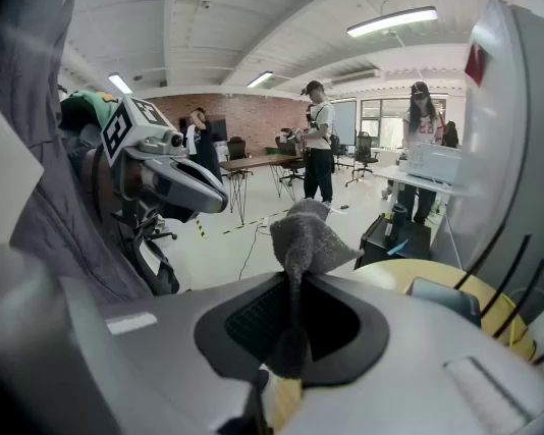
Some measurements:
The spot at pixel 248,210 closer than 2m to the lens? Write 1 for yes and 0 for no. -> 0
The cloth at 307,235 closer than 0.069m to the lens? Write 1 for yes and 0 for no. -> 0
The spot at pixel 314,166 closer than 3.3m to the lens? Write 1 for yes and 0 for no. -> 1
The spot at pixel 400,95 closer than 1.8m to the lens? Write 1 for yes and 0 for no. -> 0
The spot at pixel 326,183 closer than 1m to the lens? Write 1 for yes and 0 for no. -> 0
